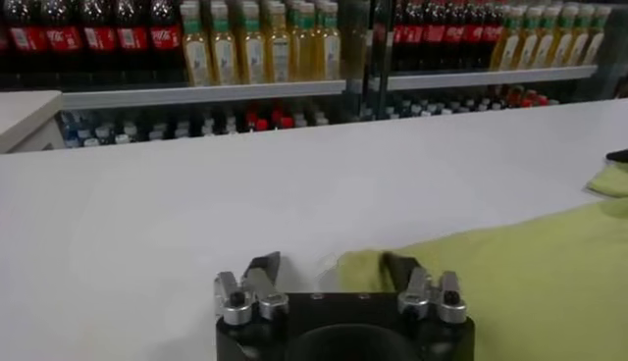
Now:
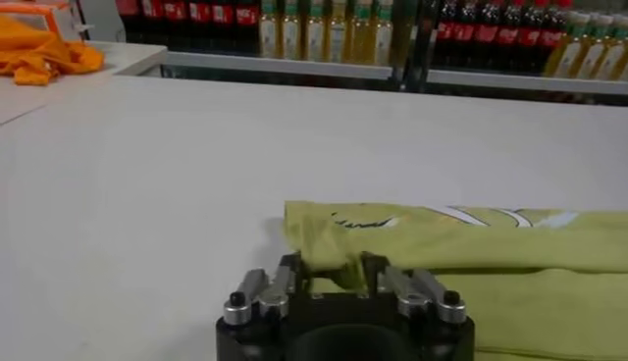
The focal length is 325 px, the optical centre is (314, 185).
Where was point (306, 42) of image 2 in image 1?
[245, 62]
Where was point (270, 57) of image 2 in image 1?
[202, 85]
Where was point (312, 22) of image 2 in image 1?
[249, 38]
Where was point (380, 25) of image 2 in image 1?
[326, 34]
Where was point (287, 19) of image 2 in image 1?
[219, 37]
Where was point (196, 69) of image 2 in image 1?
[107, 108]
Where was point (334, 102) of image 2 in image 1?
[335, 149]
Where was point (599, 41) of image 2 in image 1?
[532, 32]
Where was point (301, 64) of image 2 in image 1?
[242, 88]
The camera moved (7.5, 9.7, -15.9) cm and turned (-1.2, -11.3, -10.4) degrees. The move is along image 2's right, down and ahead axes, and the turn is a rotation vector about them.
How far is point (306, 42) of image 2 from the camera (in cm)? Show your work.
Match in image 1: (245, 62)
Lens distortion: small
Corrected for the turn = (245, 62) rotated by (1.2, 11.3, 10.4) degrees = (333, 51)
Parallax in x = 333 - 306 = 27 px
Pixels from centre = 333 - 314 = 19 px
Depth = (focal length · move right - pixels from centre · move ahead) / parallax = (325 · 7.5 - 19 · (-15.9)) / 27 = (2437.5 - (-302.1)) / 27 = 2739.6 / 27 = 101.5 cm
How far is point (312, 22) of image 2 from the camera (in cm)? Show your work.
Match in image 1: (249, 38)
Lens distortion: small
Corrected for the turn = (249, 38) rotated by (1.2, 11.3, 10.4) degrees = (341, 28)
Parallax in x = 341 - 312 = 29 px
Pixels from centre = 341 - 314 = 27 px
Depth = (focal length · move right - pixels from centre · move ahead) / parallax = (325 · 7.5 - 27 · (-15.9)) / 29 = (2437.5 - (-429.3)) / 29 = 2866.8 / 29 = 98.9 cm
